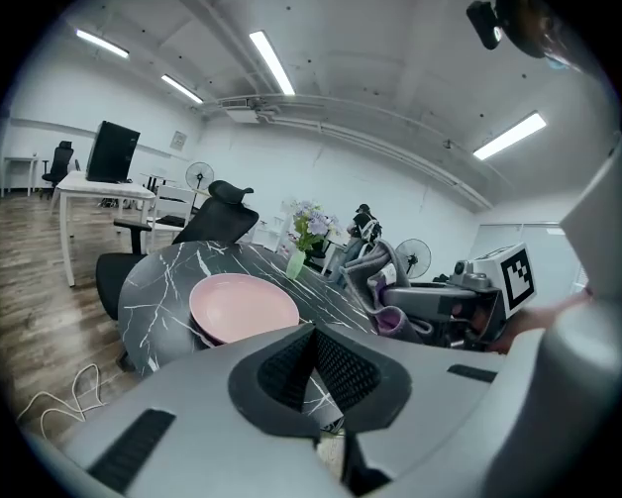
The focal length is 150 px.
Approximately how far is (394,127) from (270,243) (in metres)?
3.53

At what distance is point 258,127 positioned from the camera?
10.758 ft

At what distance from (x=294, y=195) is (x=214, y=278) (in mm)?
3122

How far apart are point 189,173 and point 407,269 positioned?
20.407 feet

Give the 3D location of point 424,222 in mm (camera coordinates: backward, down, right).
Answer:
(-2654, -561, 2363)

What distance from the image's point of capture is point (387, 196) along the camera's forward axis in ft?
9.18

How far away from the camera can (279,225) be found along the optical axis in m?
3.15

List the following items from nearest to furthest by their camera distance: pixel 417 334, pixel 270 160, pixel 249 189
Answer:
pixel 417 334 → pixel 249 189 → pixel 270 160

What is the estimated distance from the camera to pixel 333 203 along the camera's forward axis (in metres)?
3.03

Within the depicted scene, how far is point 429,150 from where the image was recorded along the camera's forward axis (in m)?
2.15

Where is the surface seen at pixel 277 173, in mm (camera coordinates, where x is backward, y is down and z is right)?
(-3248, -1772, -779)

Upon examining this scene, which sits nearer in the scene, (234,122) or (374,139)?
(374,139)

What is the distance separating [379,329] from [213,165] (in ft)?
17.21

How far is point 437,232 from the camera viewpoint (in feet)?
8.52

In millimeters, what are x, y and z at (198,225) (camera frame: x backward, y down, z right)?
(-860, -161, -755)

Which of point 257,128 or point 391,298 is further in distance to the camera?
point 257,128

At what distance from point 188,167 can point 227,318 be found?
5.55 m

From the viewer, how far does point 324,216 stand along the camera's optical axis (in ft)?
1.64

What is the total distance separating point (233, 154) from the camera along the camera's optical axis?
3.47 metres

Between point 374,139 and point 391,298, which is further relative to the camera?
point 374,139

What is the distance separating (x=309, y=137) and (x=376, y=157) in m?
1.62

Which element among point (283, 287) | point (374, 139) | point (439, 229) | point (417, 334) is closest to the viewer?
point (417, 334)

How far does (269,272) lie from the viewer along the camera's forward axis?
0.59 m
